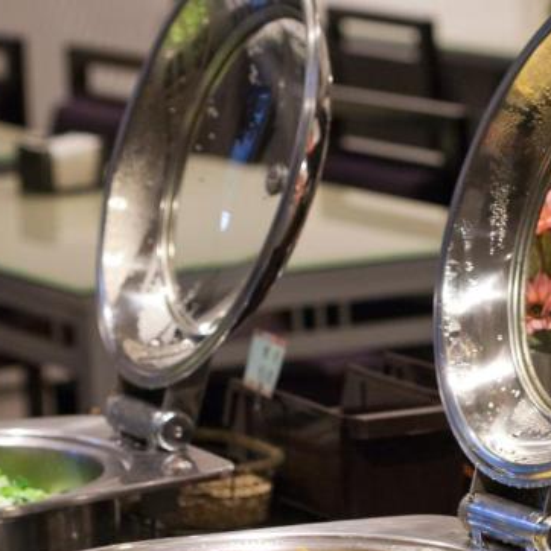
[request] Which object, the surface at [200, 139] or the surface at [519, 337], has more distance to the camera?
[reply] surface at [200, 139]
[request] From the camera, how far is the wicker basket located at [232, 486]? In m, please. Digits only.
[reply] 3.4
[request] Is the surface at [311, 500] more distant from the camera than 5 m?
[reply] Nope.
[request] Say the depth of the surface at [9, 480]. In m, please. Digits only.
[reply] 3.4
